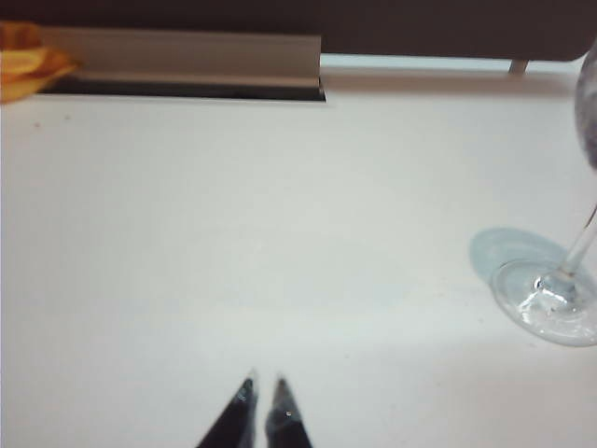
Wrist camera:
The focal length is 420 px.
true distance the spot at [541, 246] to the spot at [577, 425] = 14.6 cm
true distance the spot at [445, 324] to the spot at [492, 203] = 15.4 cm
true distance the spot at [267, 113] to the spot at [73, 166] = 21.4 cm
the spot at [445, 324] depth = 26.0 cm
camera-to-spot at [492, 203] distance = 36.7 cm
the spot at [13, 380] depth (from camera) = 21.8 cm
